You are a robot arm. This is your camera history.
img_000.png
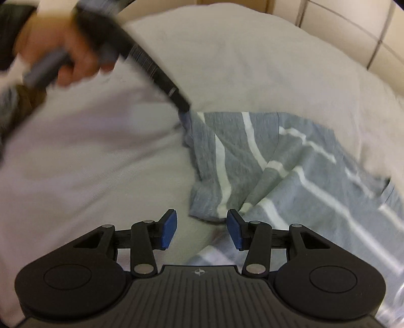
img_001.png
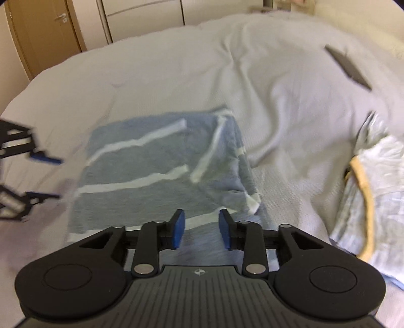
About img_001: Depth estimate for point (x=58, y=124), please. About 12.8 inches.
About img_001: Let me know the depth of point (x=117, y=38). Around 55.5 inches.
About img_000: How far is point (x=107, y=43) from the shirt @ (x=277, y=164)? About 8.7 inches, straight-line.
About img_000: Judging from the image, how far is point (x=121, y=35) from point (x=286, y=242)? It comes to 7.6 inches.
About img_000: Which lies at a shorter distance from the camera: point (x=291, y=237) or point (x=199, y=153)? Point (x=291, y=237) is in front.
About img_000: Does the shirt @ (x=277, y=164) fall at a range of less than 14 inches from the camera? yep
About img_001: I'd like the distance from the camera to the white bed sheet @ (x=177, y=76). I'd say 14.3 inches.
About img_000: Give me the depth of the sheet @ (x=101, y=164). Depth: 8.6 inches.
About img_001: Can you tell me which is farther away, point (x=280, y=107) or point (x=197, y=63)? That would be point (x=197, y=63).
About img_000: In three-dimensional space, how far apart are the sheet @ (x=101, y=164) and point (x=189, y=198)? Around 4.8 inches, point to point.
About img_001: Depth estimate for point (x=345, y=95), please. Approximately 9.2 inches.
